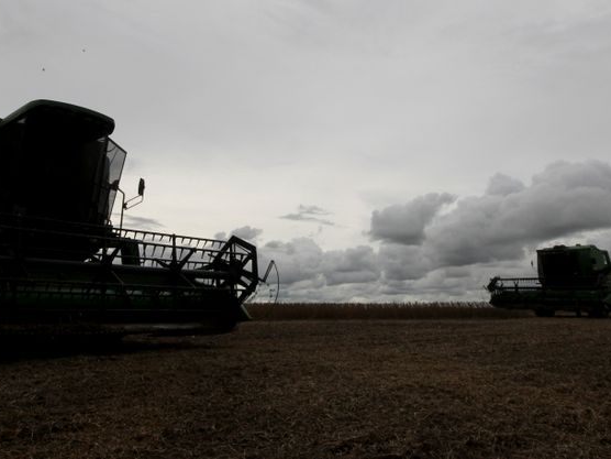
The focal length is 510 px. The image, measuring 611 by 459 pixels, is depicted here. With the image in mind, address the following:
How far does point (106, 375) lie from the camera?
466 cm

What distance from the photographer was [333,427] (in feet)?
10.5

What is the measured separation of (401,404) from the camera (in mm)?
3834

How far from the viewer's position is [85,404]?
3.57 meters

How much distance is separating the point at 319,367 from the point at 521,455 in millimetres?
2883

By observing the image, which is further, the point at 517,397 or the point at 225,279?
the point at 225,279

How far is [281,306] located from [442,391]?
1920 cm

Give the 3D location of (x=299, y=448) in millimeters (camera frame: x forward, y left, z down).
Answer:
(2814, 37, 1205)

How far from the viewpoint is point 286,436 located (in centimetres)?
303

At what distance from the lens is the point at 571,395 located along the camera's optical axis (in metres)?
4.48

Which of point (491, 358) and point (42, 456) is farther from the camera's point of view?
point (491, 358)

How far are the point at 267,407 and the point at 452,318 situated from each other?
2192 cm

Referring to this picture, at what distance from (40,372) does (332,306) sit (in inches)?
811

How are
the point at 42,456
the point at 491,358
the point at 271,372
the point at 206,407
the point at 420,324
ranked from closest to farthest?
the point at 42,456 → the point at 206,407 → the point at 271,372 → the point at 491,358 → the point at 420,324

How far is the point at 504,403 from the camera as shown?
403 cm

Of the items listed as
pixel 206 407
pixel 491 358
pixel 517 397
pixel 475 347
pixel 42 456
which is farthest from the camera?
pixel 475 347

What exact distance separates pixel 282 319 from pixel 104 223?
43.5 feet

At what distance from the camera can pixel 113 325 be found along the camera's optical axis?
251 inches

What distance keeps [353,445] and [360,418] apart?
0.55m

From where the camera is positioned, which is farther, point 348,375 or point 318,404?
point 348,375

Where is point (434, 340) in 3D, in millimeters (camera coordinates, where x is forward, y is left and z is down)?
(9475, -2322, 2018)

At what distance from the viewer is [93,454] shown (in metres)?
2.56

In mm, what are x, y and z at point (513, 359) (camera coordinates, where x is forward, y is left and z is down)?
(6815, -2666, 1674)
